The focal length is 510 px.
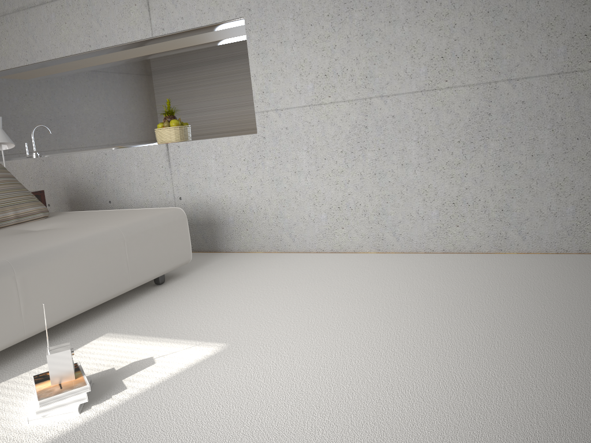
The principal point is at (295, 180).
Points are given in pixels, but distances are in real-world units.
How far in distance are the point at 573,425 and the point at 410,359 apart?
2.21 feet

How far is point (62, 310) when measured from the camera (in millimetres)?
2826

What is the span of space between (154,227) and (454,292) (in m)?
2.02

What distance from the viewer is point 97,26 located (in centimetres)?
479

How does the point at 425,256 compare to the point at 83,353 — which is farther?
the point at 425,256

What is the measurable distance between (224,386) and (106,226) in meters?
1.65

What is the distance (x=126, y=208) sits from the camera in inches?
195

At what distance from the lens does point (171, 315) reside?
302cm

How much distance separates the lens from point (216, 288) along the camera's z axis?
3.47 m

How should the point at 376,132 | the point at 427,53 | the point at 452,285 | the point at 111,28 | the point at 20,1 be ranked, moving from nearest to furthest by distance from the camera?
the point at 452,285
the point at 427,53
the point at 376,132
the point at 111,28
the point at 20,1

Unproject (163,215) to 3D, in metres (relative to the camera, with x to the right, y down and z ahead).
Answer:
(-0.96, 0.25, 3.69)

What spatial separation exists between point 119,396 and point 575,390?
1745 mm

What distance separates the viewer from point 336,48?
12.7 feet

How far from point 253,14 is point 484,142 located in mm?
2049

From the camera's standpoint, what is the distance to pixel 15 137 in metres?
7.00

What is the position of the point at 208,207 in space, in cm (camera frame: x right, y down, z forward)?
(-77, 24, 455)

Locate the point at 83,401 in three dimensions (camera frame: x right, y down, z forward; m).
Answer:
(-0.84, 0.87, 2.02)

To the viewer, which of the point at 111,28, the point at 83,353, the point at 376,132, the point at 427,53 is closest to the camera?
the point at 83,353

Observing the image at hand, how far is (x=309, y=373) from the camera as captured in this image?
2.13m

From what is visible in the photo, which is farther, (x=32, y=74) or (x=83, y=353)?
(x=32, y=74)

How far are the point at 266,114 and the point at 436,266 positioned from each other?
1798mm

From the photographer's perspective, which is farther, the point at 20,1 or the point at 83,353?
the point at 20,1

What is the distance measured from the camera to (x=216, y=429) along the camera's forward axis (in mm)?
1793
